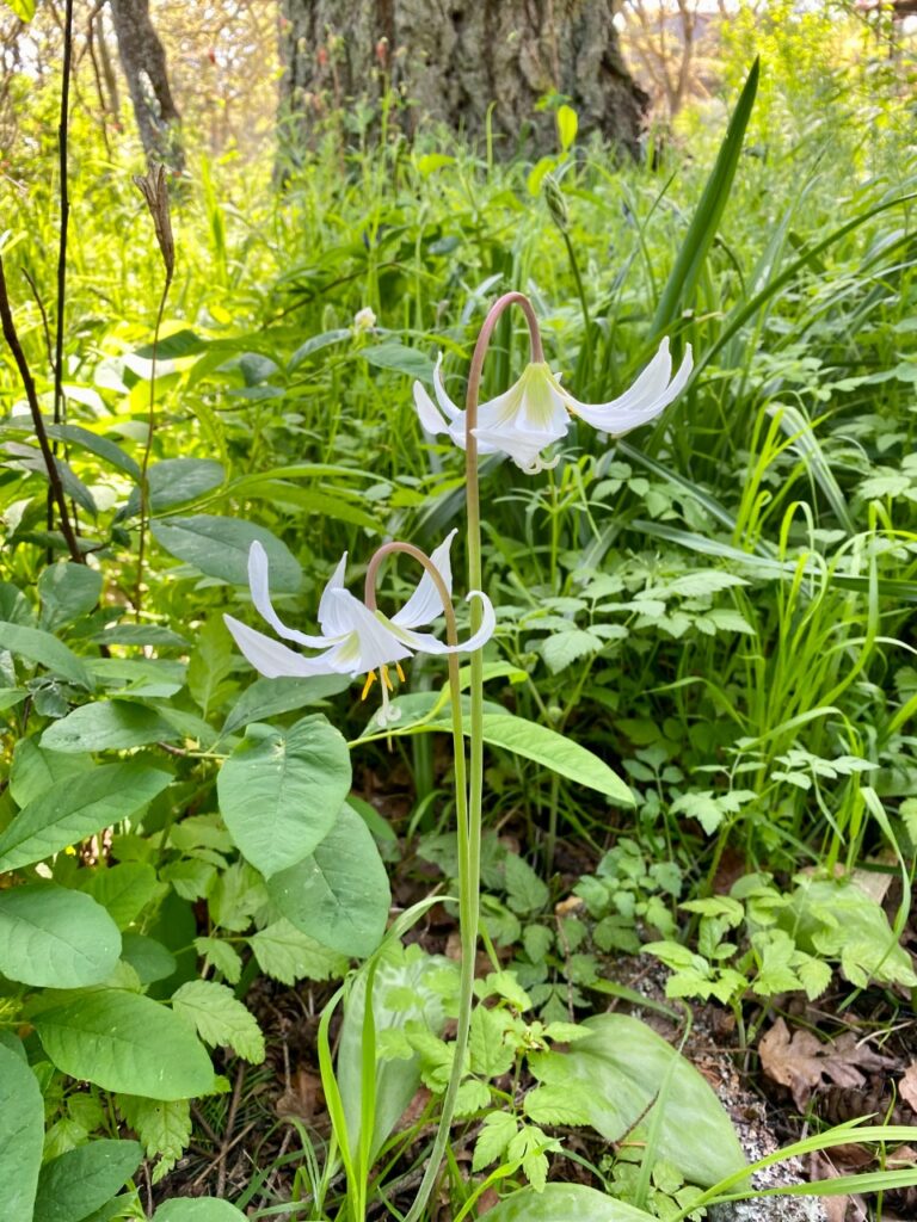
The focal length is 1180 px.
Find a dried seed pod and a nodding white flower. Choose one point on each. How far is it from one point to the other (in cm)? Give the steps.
Dried seed pod: pixel (159, 210), depth ~ 37.5 cm
Nodding white flower: pixel (549, 409), depth ~ 30.5 cm
Gap in the image plane ~ 14.1 cm
Depth gap = 37.5 - 30.5 = 7.0 cm
Total distance = sqrt(gap in the image plane**2 + depth gap**2) = sqrt(14.1**2 + 7.0**2) = 15.7 cm
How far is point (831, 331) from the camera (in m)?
0.64
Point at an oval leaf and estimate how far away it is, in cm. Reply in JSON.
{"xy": [633, 1090], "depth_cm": 39.6}
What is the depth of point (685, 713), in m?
0.52
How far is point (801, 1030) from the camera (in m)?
0.44
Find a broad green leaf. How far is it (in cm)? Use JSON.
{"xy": [706, 214], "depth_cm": 53.7}
